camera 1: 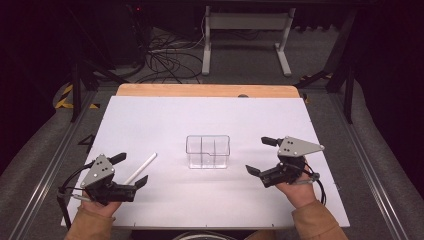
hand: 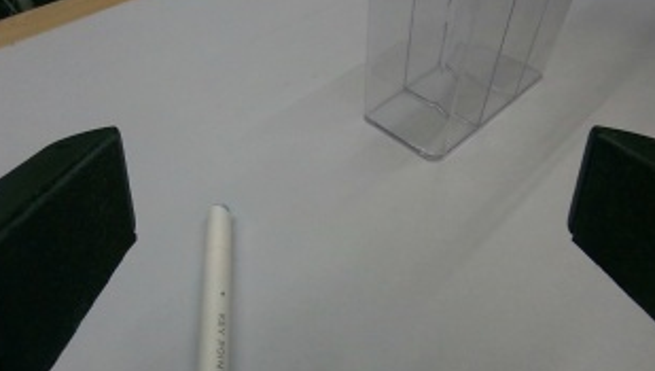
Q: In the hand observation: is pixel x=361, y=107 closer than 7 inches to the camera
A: no
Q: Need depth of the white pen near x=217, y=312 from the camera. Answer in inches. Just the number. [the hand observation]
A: 8
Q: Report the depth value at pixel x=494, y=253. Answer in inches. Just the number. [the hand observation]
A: 9
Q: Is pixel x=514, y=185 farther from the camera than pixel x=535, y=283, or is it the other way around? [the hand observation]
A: pixel x=514, y=185
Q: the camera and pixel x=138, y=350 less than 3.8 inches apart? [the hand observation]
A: no
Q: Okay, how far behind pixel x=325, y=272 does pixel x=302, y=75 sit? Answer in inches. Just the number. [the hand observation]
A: 4
